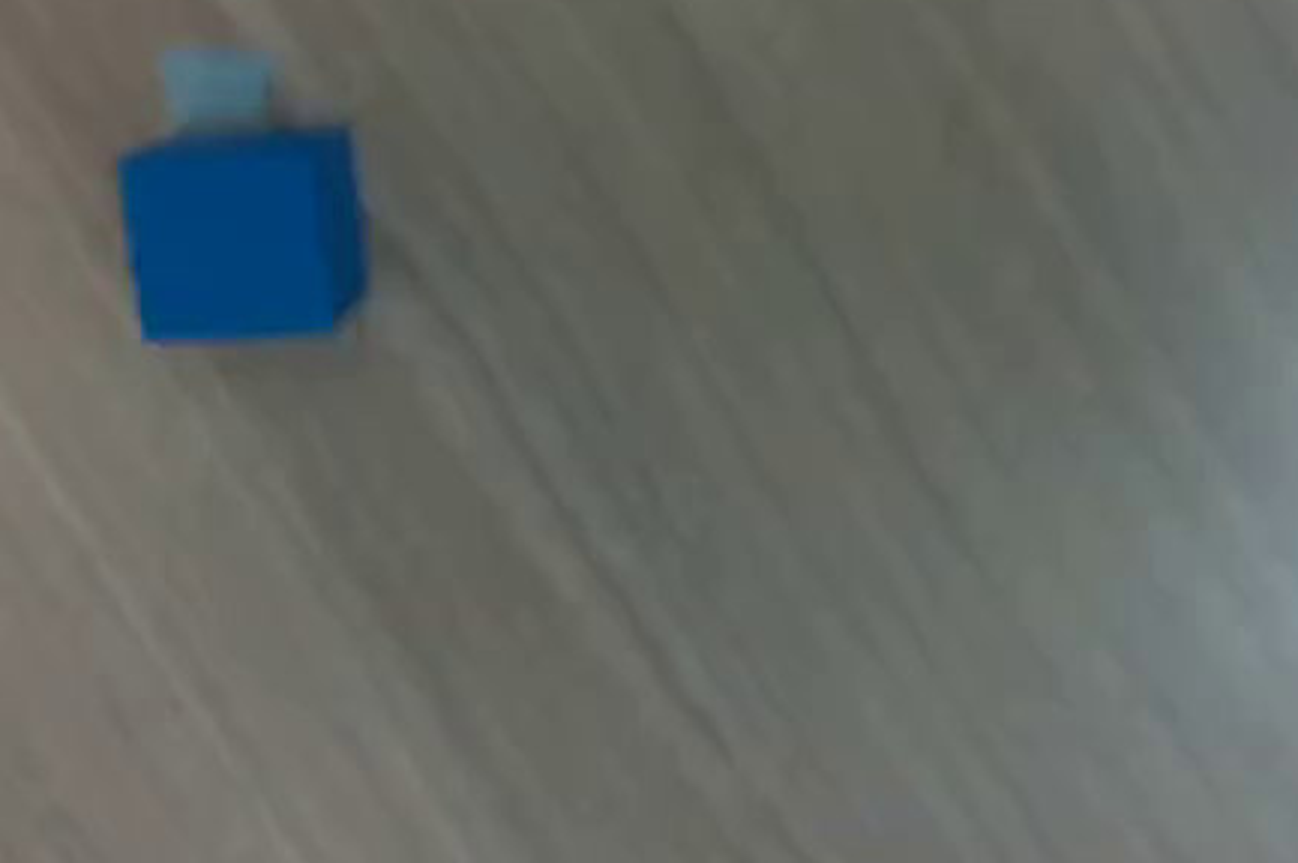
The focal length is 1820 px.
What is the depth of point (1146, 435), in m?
0.275
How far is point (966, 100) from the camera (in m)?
0.265
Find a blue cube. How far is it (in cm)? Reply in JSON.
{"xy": [241, 217], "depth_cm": 24.2}
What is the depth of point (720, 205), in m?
0.268
